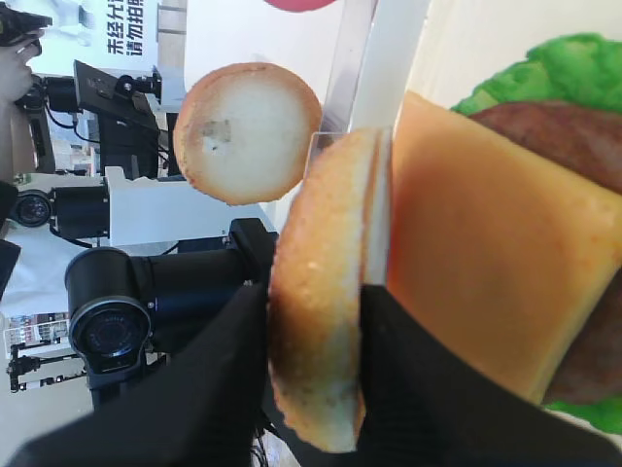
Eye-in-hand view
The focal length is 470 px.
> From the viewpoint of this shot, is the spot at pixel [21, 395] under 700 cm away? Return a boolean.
True
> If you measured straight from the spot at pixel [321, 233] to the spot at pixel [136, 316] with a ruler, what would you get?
~0.330 m
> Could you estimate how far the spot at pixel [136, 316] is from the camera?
~0.395 m
